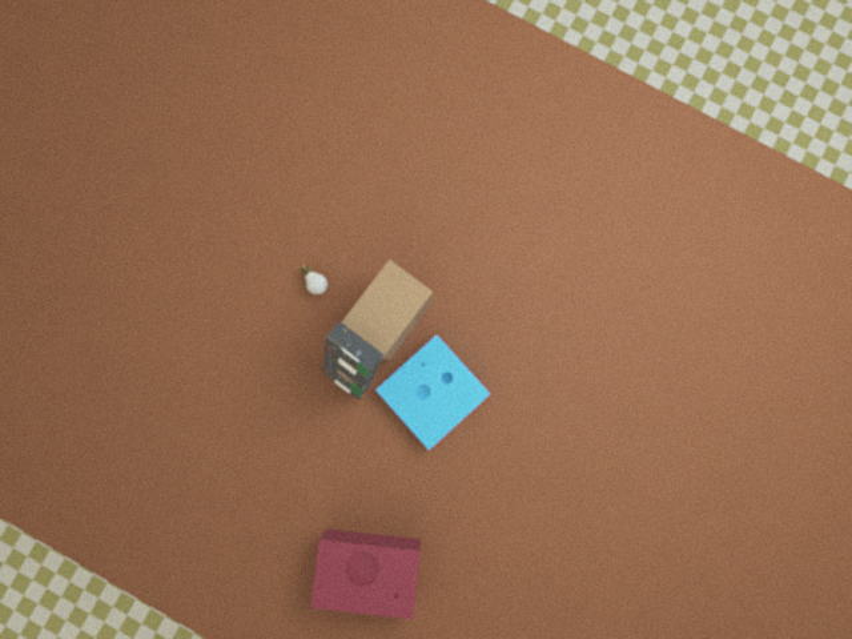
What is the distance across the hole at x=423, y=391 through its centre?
2 centimeters
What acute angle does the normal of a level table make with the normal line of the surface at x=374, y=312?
0 degrees
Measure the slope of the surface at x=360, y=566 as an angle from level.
0 degrees
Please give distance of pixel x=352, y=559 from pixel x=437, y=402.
20 centimeters
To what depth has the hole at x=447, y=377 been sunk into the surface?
1 centimeter
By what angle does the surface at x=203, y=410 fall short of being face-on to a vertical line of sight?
0 degrees
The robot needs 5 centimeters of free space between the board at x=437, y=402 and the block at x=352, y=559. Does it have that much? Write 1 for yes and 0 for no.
1
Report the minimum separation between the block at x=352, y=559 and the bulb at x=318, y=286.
28 centimeters
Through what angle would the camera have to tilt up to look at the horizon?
85 degrees
